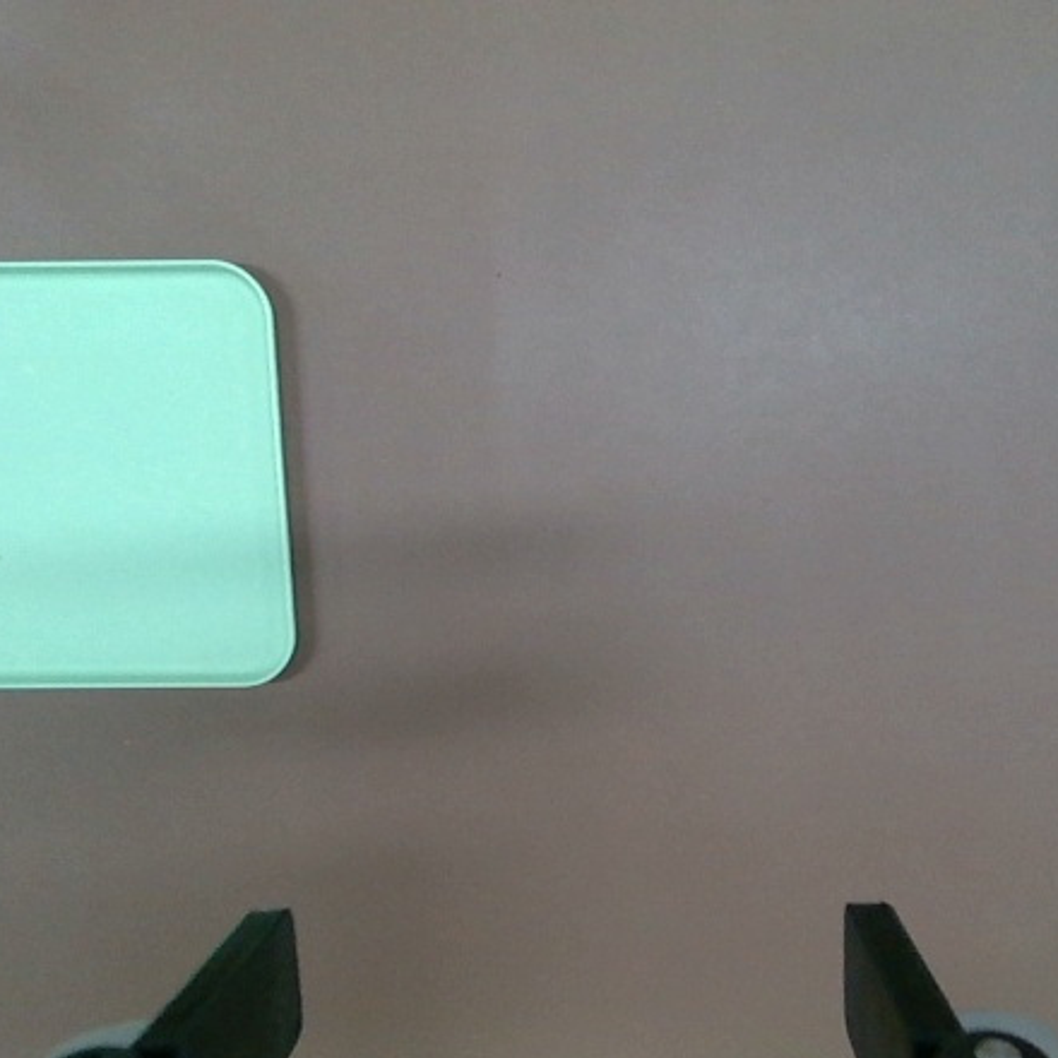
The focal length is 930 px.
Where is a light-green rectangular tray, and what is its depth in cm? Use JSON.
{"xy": [75, 474], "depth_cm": 58.3}
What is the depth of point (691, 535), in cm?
59.5
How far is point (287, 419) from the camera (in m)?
0.582
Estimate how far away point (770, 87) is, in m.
0.547
